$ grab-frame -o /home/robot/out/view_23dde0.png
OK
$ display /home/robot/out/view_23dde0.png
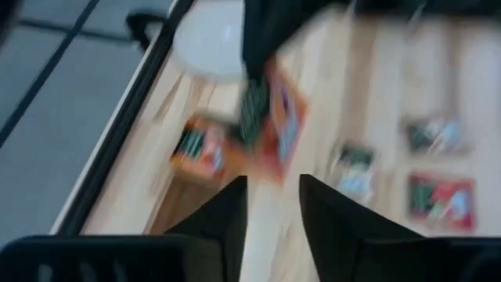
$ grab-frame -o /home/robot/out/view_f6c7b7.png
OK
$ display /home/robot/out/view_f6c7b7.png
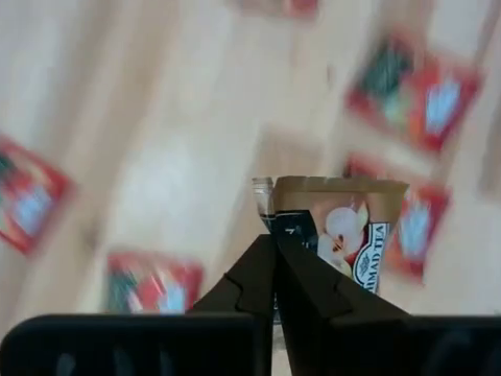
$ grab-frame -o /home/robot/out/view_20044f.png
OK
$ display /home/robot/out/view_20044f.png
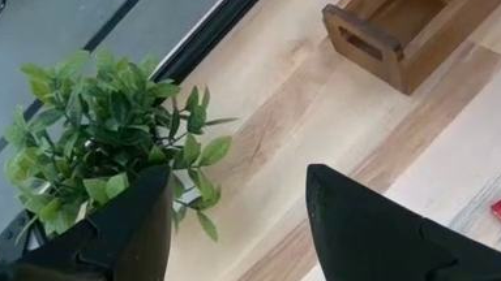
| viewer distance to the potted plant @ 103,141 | 29.3 cm |
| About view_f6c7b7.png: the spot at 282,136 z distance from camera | 24.5 cm |
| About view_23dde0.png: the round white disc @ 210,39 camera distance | 45.8 cm |
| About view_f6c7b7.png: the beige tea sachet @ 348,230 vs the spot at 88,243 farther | the spot at 88,243 |
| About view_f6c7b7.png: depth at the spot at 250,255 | 8.8 cm |
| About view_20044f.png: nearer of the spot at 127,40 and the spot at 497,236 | the spot at 497,236 |
